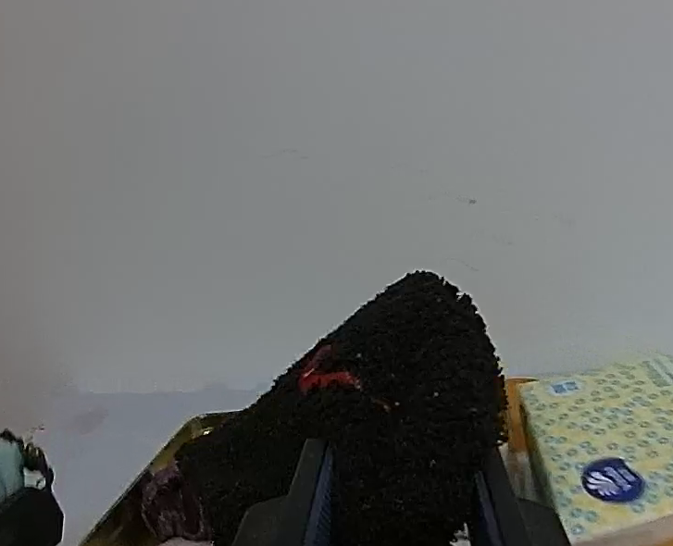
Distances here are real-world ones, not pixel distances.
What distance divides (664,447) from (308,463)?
0.509 feet

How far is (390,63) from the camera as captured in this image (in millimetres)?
349

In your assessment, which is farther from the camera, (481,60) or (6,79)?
(6,79)

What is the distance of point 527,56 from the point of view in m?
0.318

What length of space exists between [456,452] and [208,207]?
1.178 feet

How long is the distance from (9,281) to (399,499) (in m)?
0.571

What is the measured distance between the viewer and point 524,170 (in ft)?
1.125

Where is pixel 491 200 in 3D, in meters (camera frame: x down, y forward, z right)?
(-0.048, 0.356, 0.099)

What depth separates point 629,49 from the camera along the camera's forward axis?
295 mm

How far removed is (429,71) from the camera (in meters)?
0.342

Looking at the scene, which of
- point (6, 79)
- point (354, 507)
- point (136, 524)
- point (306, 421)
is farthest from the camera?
point (6, 79)

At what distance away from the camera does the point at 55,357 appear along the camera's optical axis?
1.806 ft

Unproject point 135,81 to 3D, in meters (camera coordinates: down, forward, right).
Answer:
(-0.151, 0.413, -0.160)

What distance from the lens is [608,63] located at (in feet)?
0.991

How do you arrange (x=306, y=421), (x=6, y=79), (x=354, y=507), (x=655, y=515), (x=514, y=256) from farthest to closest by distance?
(x=6, y=79)
(x=514, y=256)
(x=655, y=515)
(x=306, y=421)
(x=354, y=507)

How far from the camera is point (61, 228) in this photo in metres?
0.488

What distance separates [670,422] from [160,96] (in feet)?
1.304

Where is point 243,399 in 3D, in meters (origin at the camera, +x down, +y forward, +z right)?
(0.102, 0.453, -0.077)

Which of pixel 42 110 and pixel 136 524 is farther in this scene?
pixel 42 110

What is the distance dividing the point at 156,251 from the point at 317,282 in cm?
14.4

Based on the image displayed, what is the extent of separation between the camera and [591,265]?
1.137ft

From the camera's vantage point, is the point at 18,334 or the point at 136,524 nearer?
the point at 136,524

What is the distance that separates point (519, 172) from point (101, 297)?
37.7cm
